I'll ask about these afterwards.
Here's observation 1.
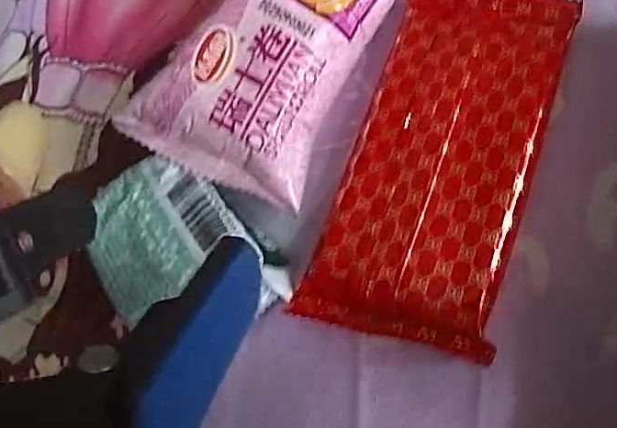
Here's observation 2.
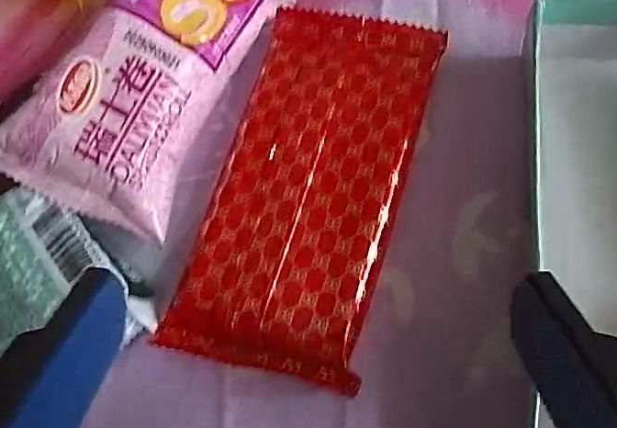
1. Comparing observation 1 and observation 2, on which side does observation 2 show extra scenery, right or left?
Right
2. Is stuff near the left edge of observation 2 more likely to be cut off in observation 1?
No
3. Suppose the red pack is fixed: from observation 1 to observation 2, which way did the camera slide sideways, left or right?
Right
